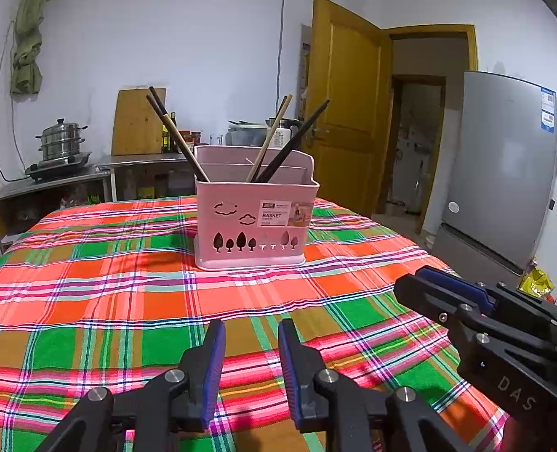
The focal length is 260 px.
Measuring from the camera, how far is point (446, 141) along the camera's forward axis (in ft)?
7.846

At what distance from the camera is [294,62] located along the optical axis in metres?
1.727

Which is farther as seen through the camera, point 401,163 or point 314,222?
point 401,163

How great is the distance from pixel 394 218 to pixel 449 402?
11.373 feet

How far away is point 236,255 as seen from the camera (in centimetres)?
31.7

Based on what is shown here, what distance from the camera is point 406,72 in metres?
2.620

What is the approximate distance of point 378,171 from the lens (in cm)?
206.6

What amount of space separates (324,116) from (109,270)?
1.644 m

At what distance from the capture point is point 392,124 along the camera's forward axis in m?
3.078

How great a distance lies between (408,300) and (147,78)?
1.789 meters

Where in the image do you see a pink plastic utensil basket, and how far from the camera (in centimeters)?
(255, 222), 30.6 centimeters

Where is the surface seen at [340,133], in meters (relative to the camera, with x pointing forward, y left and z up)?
(1.723, -0.447, 0.663)

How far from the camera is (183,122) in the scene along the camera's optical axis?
1.537 m

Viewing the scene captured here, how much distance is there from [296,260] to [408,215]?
3.855 metres

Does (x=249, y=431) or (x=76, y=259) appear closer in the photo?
(x=249, y=431)

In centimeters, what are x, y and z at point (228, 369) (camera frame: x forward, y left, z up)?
(17.3, 3.7, -10.9)

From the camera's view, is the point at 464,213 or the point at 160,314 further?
the point at 464,213

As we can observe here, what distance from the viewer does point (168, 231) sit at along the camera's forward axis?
0.374 meters
